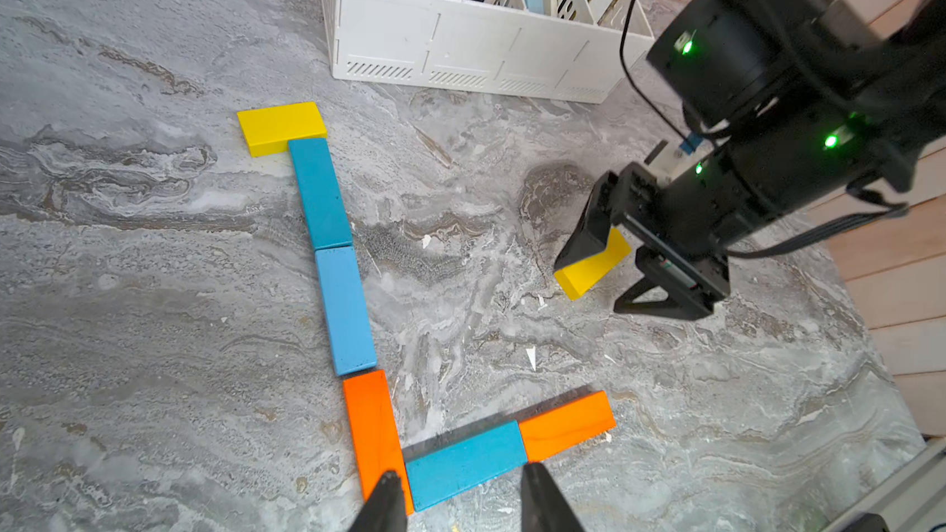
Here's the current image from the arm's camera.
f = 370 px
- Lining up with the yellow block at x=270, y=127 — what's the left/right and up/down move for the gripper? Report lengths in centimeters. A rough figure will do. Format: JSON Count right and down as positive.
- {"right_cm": -15, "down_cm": -5}
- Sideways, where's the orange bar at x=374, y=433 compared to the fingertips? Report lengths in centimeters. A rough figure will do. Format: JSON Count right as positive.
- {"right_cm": -6}
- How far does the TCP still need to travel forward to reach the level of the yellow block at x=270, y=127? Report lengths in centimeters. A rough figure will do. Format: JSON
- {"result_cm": 24}
